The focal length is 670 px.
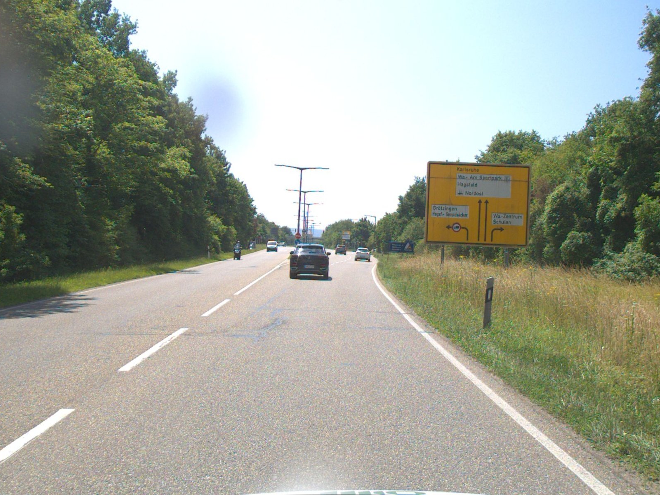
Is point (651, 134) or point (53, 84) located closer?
point (53, 84)

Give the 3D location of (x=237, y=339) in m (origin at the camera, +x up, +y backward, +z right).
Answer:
(-1.40, -10.63, -1.47)

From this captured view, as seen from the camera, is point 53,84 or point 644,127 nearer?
point 53,84

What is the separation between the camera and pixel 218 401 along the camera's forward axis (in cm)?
652

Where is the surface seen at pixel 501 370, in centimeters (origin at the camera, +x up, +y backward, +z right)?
(-144, -816, 210)

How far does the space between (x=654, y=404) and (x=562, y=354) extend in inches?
136

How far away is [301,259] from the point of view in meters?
28.9

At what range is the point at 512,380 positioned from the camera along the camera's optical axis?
774cm

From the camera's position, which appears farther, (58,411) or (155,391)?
(155,391)

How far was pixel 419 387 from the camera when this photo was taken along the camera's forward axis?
7289 millimetres

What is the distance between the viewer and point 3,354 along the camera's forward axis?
8978mm

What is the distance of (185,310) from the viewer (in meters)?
14.8

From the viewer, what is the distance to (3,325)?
12013mm

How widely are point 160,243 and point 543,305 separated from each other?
40710 mm

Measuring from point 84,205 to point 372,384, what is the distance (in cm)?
2765

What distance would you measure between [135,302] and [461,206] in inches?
557

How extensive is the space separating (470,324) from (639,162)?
106 feet

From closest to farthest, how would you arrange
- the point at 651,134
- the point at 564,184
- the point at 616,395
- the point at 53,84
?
the point at 616,395 < the point at 53,84 < the point at 651,134 < the point at 564,184

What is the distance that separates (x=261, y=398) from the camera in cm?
670

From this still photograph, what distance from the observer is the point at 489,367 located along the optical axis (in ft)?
28.3

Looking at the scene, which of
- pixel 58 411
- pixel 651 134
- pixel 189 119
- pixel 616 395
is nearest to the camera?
pixel 58 411

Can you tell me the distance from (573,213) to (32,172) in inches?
1311

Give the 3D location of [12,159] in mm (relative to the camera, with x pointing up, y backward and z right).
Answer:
(2559, -20499, -9733)
